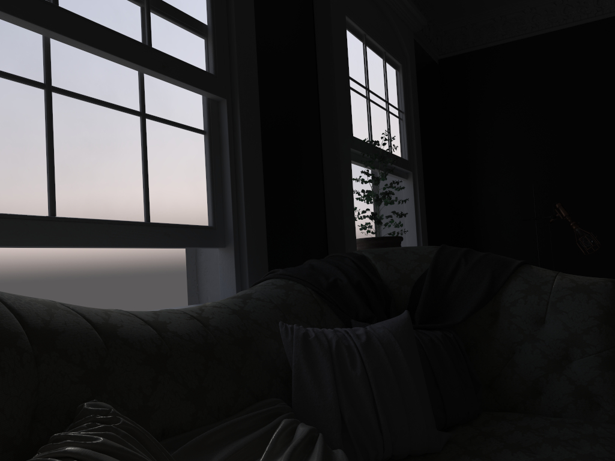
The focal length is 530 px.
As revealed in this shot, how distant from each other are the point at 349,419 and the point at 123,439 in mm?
801

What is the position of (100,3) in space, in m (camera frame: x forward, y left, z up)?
(1.99, 0.77, 0.89)

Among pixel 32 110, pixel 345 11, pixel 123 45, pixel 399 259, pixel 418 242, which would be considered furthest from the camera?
pixel 418 242

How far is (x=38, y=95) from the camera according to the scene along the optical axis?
1.80 metres

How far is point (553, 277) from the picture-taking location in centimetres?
226

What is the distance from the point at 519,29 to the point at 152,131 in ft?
17.2

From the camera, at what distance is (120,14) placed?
208 cm

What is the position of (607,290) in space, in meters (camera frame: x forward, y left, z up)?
(2.12, -1.20, -0.20)

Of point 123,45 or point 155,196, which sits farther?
point 155,196

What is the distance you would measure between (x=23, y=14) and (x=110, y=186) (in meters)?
0.64

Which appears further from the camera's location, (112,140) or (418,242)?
(418,242)

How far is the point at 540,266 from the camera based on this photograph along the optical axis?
5.93 meters

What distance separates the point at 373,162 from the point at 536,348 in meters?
2.19

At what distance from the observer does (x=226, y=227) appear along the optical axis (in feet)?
8.44

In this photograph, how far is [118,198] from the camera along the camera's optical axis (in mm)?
2067

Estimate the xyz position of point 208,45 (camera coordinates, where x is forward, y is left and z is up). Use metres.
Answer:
(2.54, 0.47, 0.93)

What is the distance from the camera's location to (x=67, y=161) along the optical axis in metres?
1.88

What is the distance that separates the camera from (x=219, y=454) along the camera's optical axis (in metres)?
1.22

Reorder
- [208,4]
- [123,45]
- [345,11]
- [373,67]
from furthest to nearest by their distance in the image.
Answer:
1. [373,67]
2. [345,11]
3. [208,4]
4. [123,45]

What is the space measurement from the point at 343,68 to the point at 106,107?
210 cm

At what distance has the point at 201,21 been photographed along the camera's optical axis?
2.50 meters

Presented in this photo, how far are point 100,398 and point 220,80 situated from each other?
1.81 metres

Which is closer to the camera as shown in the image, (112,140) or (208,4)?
(112,140)
